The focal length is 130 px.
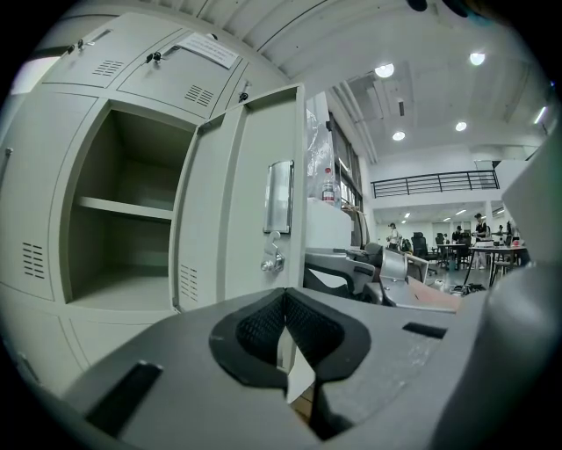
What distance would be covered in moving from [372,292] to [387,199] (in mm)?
6489

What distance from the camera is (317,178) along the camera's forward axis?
71.2 centimetres

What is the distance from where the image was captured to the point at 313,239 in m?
0.462

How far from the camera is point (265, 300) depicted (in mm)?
84

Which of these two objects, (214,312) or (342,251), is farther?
(342,251)

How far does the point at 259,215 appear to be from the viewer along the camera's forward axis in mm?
155

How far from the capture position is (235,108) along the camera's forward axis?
0.201 m

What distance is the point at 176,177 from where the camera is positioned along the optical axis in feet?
1.649

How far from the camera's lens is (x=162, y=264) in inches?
17.82

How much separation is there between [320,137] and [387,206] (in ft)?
18.847

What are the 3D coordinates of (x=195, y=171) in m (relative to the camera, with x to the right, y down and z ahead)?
(-0.179, -0.109, 0.235)

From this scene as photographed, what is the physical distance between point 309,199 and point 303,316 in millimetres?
445

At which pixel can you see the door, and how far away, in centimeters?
(255, 202), 15.9 centimeters

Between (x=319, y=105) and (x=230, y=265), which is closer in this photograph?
(x=230, y=265)

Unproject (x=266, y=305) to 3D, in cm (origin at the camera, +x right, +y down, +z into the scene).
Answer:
(-1.0, 5.2, 7.6)

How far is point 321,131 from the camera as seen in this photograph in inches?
31.77

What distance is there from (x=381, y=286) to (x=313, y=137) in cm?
86.9

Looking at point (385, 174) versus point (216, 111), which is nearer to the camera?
point (216, 111)
